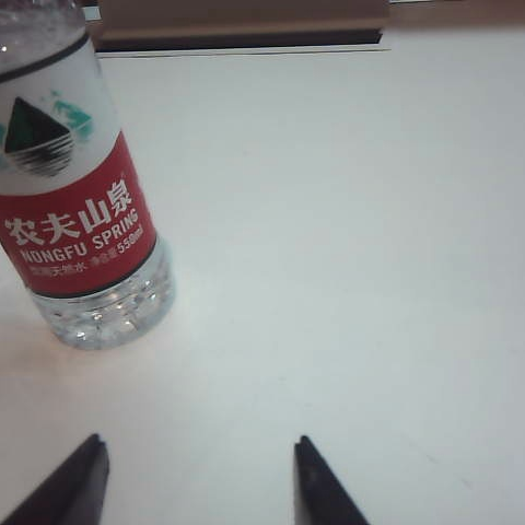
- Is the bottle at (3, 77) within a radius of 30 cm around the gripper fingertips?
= yes
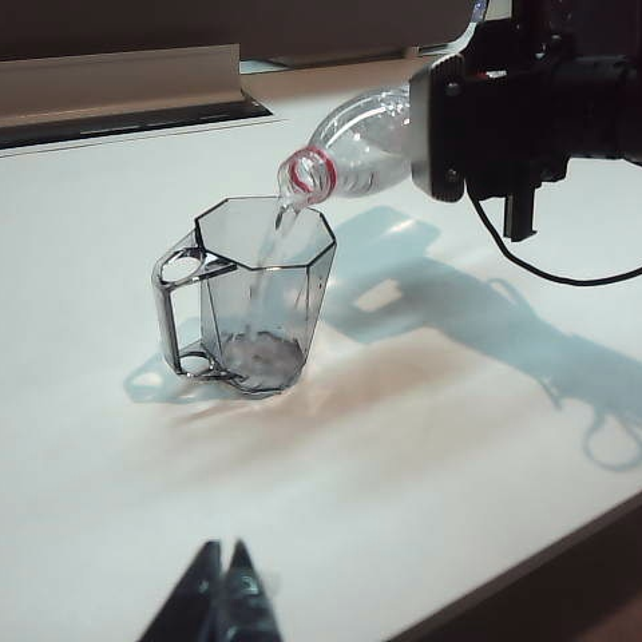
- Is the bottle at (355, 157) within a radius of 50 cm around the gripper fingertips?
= yes
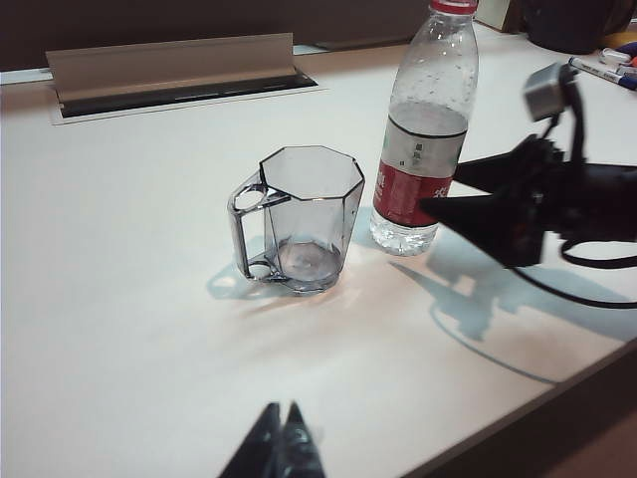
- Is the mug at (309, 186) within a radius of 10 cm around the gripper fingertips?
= no
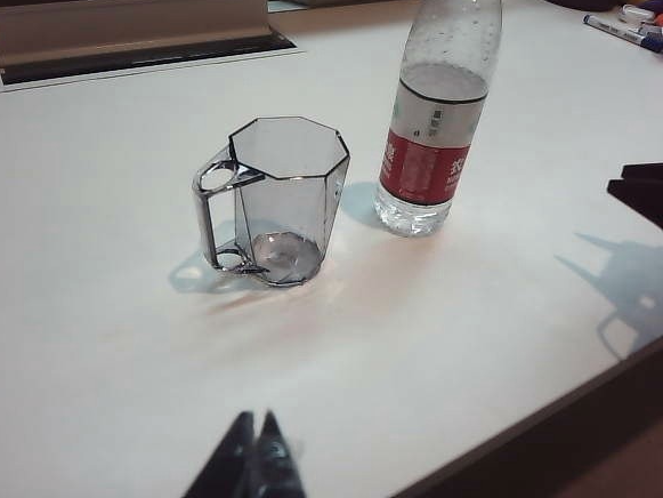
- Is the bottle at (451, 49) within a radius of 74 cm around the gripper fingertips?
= yes
